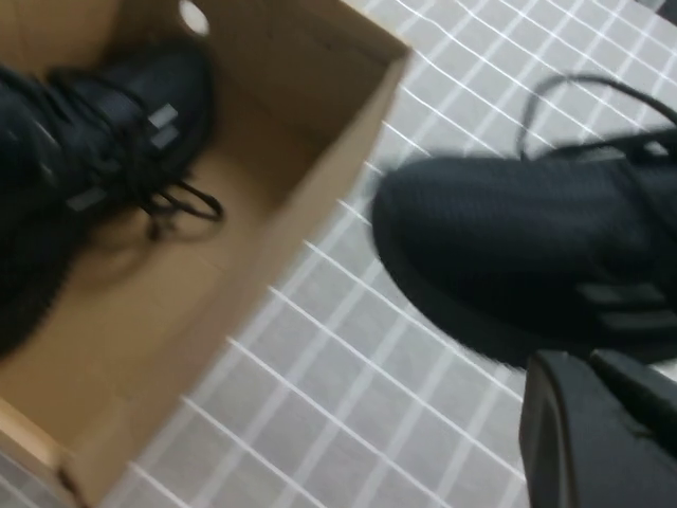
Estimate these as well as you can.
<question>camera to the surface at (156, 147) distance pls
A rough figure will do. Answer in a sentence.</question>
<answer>The surface at (156, 147) sits 17 inches from the camera.</answer>
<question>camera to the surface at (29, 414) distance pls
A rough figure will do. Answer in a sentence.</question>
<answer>The surface at (29, 414) sits 15 inches from the camera.</answer>
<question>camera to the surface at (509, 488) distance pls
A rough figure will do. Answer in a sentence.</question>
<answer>The surface at (509, 488) sits 17 inches from the camera.</answer>
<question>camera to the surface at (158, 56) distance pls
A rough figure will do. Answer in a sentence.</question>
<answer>The surface at (158, 56) sits 18 inches from the camera.</answer>
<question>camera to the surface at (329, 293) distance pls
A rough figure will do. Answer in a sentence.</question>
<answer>The surface at (329, 293) sits 18 inches from the camera.</answer>
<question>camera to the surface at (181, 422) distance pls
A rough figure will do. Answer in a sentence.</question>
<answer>The surface at (181, 422) sits 15 inches from the camera.</answer>
